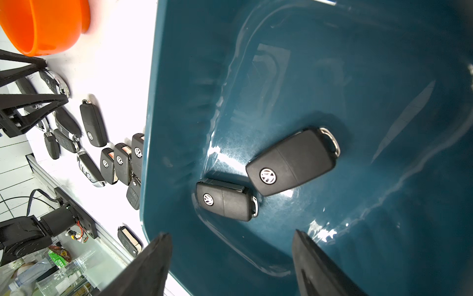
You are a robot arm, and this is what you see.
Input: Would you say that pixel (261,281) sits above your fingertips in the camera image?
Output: No.
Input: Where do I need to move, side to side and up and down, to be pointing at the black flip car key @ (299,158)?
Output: In the wrist camera view, aligning the jaws with the black flip car key @ (299,158) takes a move of 48 mm to the right and 29 mm up.
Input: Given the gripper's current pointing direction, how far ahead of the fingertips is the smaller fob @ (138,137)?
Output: Depth-wise, along the approach, the smaller fob @ (138,137) lies in front of the fingers by 131 mm.
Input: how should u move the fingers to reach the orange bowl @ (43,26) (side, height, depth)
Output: Your fingertips get to the orange bowl if you move the hand 177 mm to the left, 114 mm up and 123 mm forward.
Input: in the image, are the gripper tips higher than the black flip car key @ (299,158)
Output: No.
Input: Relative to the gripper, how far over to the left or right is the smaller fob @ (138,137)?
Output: To be in line with the smaller fob @ (138,137), the fingertips should slide 118 mm to the left.
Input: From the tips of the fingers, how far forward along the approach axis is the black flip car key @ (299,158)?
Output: Only counting the approach direction, the black flip car key @ (299,158) is forward of the fingertip plane by 39 mm.
